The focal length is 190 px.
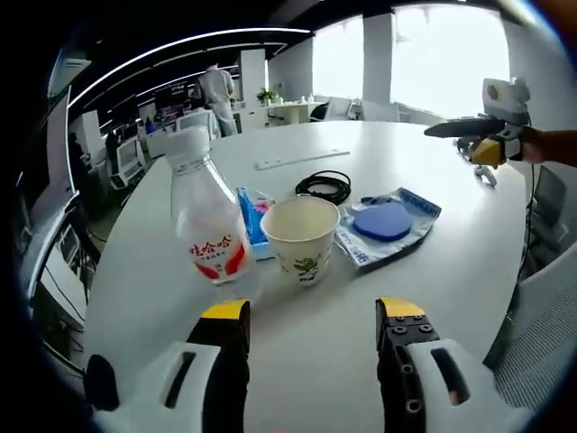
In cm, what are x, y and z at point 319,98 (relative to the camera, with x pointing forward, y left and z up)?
(350.5, -27.0, 265.0)

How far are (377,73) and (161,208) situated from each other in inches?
128.76

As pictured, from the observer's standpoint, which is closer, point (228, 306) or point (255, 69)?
point (228, 306)

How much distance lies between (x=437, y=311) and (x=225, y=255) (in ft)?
0.75

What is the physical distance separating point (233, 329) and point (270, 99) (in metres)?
3.66

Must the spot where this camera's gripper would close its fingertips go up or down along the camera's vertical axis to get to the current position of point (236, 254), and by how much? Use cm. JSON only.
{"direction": "up", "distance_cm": 2.5}

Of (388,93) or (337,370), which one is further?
(388,93)

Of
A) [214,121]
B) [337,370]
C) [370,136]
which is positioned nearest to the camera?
[337,370]

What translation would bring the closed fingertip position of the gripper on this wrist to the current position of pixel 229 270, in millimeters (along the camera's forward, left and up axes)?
(16, 60, 12)

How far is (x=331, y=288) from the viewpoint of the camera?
0.20 m

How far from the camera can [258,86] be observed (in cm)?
426.3

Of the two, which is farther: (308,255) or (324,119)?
(324,119)

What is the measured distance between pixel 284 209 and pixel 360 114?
2959mm

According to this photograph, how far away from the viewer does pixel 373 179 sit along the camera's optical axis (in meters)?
0.42

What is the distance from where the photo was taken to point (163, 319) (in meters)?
0.16

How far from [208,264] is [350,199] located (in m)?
0.28

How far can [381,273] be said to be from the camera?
216 mm

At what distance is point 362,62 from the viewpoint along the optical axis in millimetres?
2280

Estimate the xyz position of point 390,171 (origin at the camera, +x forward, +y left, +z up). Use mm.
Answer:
(456, -219, 131)

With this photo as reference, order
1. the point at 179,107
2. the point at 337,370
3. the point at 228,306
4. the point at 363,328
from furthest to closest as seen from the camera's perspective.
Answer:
the point at 179,107
the point at 363,328
the point at 337,370
the point at 228,306

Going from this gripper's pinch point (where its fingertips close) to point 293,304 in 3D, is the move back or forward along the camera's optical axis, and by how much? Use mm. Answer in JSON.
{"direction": "forward", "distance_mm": 65}

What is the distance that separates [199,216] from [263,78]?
5879 mm

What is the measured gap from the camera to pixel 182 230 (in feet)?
0.37

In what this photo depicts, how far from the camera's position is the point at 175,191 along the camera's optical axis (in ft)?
0.34

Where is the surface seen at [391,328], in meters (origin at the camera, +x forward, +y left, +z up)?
(0.078, -0.042, -0.053)

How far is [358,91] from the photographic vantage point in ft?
9.03

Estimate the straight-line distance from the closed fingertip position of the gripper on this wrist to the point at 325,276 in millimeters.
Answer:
97
